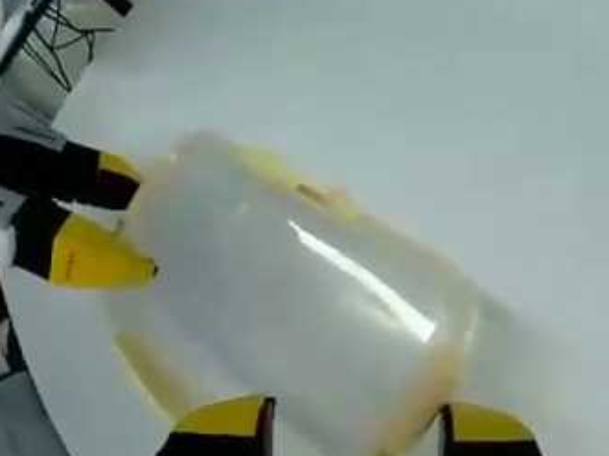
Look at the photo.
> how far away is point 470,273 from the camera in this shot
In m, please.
about 0.180 meters
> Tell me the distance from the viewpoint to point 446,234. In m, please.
about 0.192 meters
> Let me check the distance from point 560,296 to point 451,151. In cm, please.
about 10.0 centimeters
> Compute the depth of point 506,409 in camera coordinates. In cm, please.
about 15.1 centimeters
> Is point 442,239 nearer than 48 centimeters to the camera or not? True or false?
true
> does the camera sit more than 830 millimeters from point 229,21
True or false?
false
